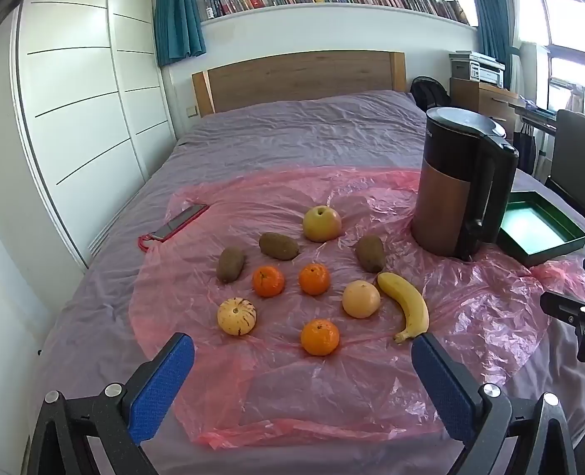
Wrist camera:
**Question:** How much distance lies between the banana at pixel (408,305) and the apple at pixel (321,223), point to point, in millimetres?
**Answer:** about 207mm

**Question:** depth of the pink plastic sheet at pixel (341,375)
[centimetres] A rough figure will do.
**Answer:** about 24cm

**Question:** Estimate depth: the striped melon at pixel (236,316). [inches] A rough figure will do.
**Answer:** about 12in

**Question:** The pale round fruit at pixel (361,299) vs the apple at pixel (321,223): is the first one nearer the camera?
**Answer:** yep

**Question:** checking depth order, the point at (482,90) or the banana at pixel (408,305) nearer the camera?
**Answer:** the banana at pixel (408,305)

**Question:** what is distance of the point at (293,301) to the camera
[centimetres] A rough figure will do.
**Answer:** about 35cm

